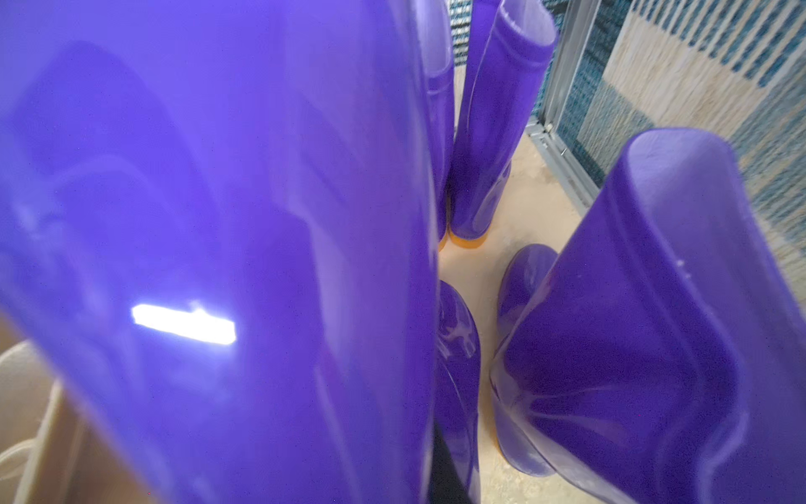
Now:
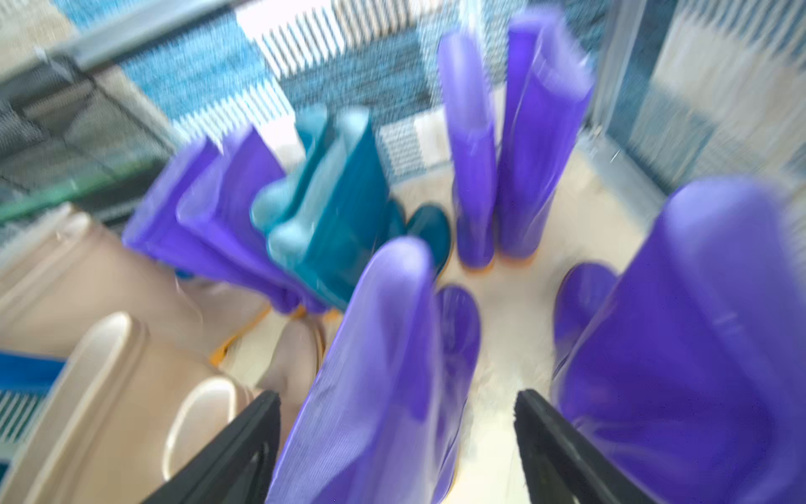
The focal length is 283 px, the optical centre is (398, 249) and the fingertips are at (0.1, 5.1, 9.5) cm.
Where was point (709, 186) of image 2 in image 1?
[665, 135]
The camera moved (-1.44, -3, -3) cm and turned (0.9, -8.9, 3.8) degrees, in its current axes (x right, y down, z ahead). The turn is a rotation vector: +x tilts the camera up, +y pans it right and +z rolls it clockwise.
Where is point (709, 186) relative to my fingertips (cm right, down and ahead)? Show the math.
In image 1: (665, 135)
Lens distortion: small
With the camera's turn undone = (665, 135) rotated by (-0.9, 8.9, -3.8) degrees = (750, 98)
Parallax in y = 98 - 186 = -88 px
Pixels from centre = 98 - 249 = -151 px
Depth = (focal length × move down - pixels from centre × move ahead) / parallax = (283 × (-3) - (-151) × (-3)) / (-88) = (-849 - 453) / (-88) = -1302 / (-88) = 14.8 cm
Right of the camera ≈ 16.3 cm
Down from the camera ≈ -3.1 cm
From the fingertips = (right, down, depth) - fingertips = (16.3, -3.1, 14.8) - (0.1, 5.1, 9.5) = (16.2, -8.2, 5.3) cm
Would the fingertips close on that exact spot? no
